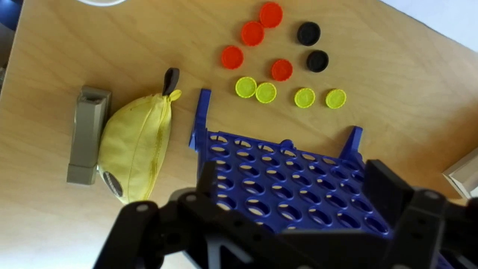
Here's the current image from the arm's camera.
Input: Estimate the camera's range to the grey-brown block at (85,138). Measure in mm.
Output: Its depth is about 385 millimeters.
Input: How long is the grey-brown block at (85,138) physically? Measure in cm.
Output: About 14.0 centimeters.
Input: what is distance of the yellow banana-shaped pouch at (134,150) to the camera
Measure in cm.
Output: I'd estimate 39.6 centimeters.
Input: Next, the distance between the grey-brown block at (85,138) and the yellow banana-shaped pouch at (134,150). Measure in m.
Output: Close to 0.067 meters.
